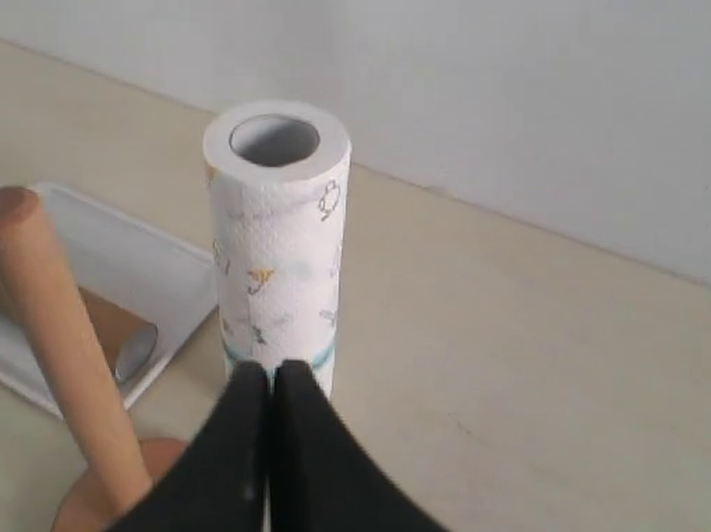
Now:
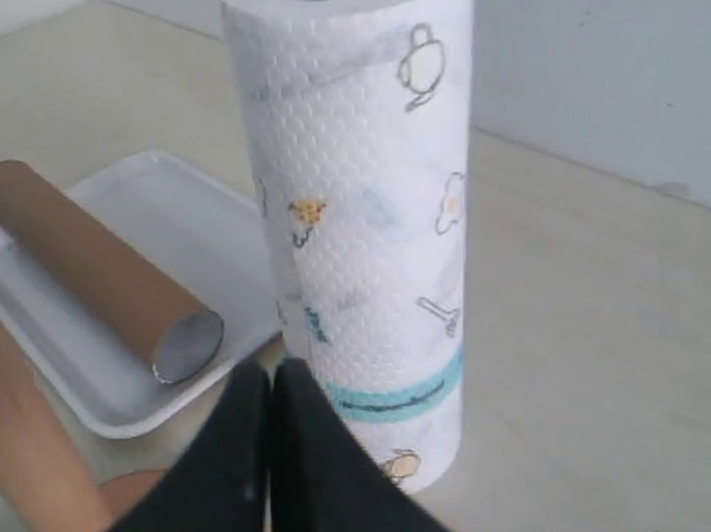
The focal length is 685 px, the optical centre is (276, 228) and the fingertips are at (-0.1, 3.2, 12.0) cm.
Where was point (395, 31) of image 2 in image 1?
[319, 187]
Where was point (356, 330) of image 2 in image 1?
[284, 335]
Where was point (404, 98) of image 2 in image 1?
[321, 215]
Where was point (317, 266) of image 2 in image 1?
[262, 303]
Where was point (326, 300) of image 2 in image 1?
[267, 321]
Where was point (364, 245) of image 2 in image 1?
[293, 290]
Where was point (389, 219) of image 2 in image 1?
[309, 275]
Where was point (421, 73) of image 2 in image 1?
[329, 202]
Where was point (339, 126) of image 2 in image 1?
[285, 233]
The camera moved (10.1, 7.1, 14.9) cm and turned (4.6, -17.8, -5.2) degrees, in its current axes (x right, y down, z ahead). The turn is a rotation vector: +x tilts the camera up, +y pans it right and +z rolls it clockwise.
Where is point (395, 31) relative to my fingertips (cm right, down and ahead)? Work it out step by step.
In image 1: (319, 187)
Lens distortion: small
With the camera's turn undone = (319, 187) rotated by (-4.6, 17.8, 5.2) degrees = (545, 256)
Shift in y = 256 - 31 = 225 px
Pixels from centre = 256 - 228 = 28 px
Depth = (focal length * move down - pixels from centre * move ahead) / shift = (685 * 7.1 - 28 * 14.9) / 225 = (4863.5 - 417.2) / 225 = 4446.3 / 225 = 19.8 cm
Right of the camera = (x - centre x) * depth / focal length = (395 - 276) * 19.8 / 685 = 3.4 cm
Down from the camera = (y - centre y) * depth / focal length = (31 - 228) * 19.8 / 685 = -5.7 cm
Offset = (right, down, depth) - fingertips = (3.4, -5.7, 19.8) - (-0.1, 3.2, 12.0) = (3.5, -8.9, 7.8) cm
Between the fingers? no
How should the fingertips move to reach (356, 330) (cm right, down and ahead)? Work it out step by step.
In image 1: (284, 335)
Lens distortion: small
With the camera's turn undone = (284, 335) rotated by (-4.6, 17.8, 5.2) degrees = (493, 410)
Shift in x = 493 - 356 = 137 px
Pixels from centre = 493 - 276 = 217 px
Depth = (focal length * move right - pixels from centre * move ahead) / shift = (685 * 10.1 - 217 * 14.9) / 137 = (6918.5 - 3233.3) / 137 = 3685.2 / 137 = 26.9 cm
Right of the camera = (x - centre x) * depth / focal length = (356 - 276) * 26.9 / 685 = 3.1 cm
Down from the camera = (y - centre y) * depth / focal length = (330 - 228) * 26.9 / 685 = 4.0 cm
Offset = (right, down, depth) - fingertips = (3.1, 4.0, 26.9) - (-0.1, 3.2, 12.0) = (3.2, 0.8, 14.9) cm
Between the fingers? no
